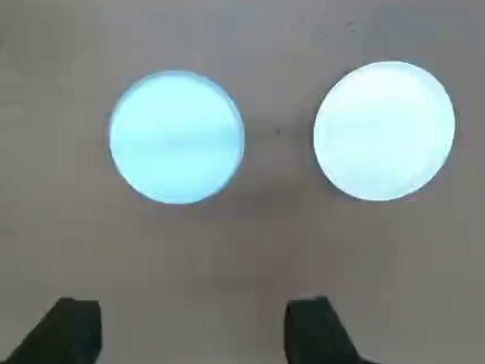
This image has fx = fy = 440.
Input: Estimate the white plate at (384, 126)'s real width, not how big it looks in the image. (Unit: cm)
Output: 18.2 centimeters.
Input: distance from camera to the white plate at (384, 126)? (Unit: cm)
Output: 57.8 centimeters.
